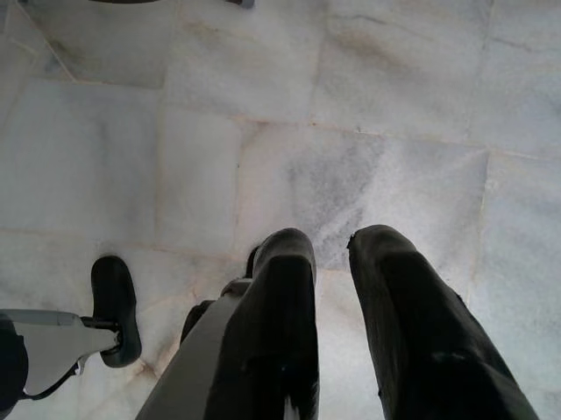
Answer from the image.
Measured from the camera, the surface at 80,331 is 47.6 cm away.
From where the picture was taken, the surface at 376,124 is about 63.9 cm away.
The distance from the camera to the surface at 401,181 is 64.6 cm.
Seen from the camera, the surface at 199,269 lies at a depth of 65.4 cm.
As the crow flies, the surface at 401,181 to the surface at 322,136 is 16.5 cm.
